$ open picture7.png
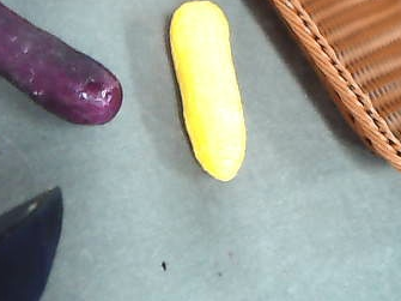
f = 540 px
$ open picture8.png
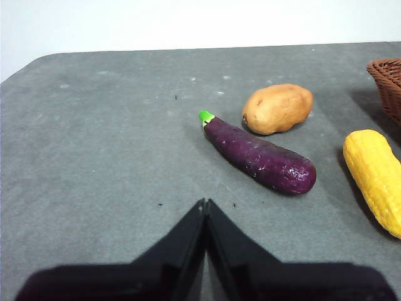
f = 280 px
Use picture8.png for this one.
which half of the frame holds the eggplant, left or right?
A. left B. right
B
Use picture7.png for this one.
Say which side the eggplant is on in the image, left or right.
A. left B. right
A
